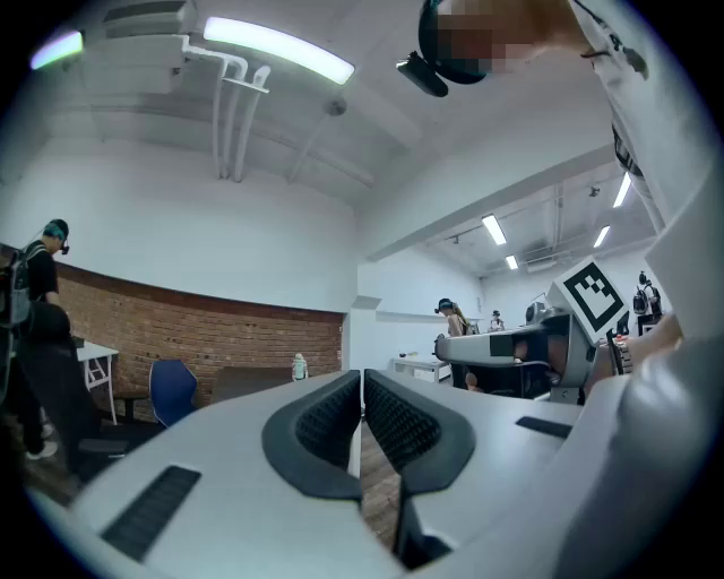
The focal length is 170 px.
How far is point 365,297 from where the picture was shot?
233.0cm

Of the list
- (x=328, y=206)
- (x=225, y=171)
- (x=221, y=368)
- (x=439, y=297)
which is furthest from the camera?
(x=439, y=297)

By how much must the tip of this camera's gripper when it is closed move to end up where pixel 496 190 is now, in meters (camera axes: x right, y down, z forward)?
(1.174, -0.880, 1.068)

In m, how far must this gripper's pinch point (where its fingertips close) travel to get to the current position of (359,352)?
2.33

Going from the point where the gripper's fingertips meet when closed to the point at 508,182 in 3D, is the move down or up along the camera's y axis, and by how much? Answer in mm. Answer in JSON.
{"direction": "up", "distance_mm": 932}

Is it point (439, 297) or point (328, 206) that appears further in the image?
point (439, 297)

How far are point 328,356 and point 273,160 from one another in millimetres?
2815

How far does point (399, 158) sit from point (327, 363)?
3075mm

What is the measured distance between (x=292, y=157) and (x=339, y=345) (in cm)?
269.6

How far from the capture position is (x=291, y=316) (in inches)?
80.36

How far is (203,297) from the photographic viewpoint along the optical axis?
147.1cm

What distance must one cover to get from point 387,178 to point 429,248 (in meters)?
2.32

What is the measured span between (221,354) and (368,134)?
3.18m

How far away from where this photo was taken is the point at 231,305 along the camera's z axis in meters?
1.65

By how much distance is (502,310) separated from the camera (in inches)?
196.44

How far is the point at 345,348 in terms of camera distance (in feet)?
7.46

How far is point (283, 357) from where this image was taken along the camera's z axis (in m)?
1.86

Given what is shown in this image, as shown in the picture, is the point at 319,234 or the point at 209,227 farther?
the point at 319,234

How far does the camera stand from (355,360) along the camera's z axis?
2.20 metres

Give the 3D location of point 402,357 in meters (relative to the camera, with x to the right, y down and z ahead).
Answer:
(0.700, 1.297, 2.822)

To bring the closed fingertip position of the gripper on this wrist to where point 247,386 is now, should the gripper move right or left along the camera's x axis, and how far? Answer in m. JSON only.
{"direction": "left", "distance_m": 0.895}

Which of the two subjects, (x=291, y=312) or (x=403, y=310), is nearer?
(x=291, y=312)

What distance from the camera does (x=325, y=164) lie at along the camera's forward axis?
6.842 feet

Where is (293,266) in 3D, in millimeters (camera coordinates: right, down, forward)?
(-852, -220, 2047)

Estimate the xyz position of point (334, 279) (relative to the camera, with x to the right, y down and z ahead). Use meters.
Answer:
(-0.386, -0.056, 2.360)

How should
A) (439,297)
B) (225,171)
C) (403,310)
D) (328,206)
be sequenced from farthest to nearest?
(439,297), (403,310), (328,206), (225,171)

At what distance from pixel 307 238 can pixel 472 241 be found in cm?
391.1
